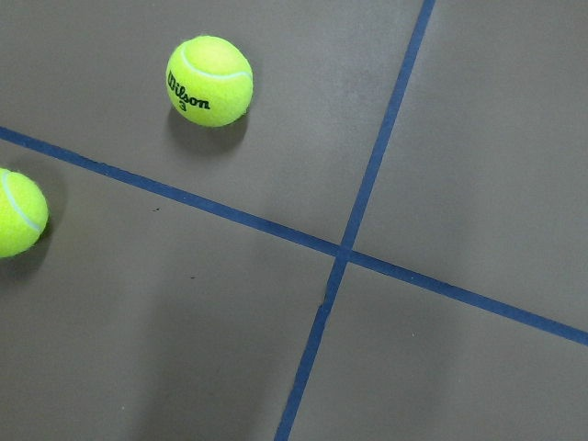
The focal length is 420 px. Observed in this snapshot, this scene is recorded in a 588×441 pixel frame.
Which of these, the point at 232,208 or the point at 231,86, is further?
the point at 232,208

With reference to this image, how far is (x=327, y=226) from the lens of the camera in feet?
1.161

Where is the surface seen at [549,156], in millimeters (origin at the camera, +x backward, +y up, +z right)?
(-364, 54, 218)

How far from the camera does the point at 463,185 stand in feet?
1.180

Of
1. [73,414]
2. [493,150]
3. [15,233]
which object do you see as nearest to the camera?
[15,233]

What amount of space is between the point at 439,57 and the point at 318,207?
0.174 m

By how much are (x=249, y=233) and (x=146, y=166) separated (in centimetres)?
10.6

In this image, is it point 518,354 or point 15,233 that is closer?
point 15,233

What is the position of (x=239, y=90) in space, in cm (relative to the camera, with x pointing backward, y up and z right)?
(-31.9, 9.7, -4.2)

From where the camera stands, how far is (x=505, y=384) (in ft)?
1.093

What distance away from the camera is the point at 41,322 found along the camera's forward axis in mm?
342

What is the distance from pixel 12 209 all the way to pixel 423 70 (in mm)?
346

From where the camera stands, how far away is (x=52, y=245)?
13.86 inches

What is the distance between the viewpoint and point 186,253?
13.80 inches

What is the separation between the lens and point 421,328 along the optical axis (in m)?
0.340

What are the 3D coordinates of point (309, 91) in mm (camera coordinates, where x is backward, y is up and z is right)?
(-372, 112, 12)

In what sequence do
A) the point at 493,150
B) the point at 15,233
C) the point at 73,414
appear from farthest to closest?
the point at 493,150 > the point at 73,414 > the point at 15,233

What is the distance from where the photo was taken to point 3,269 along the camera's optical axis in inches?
13.75

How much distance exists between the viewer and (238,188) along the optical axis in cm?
35.9

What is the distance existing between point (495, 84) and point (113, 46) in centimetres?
34.2

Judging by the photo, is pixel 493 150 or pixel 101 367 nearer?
pixel 101 367

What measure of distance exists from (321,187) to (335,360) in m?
0.141

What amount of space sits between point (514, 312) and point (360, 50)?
10.14 inches
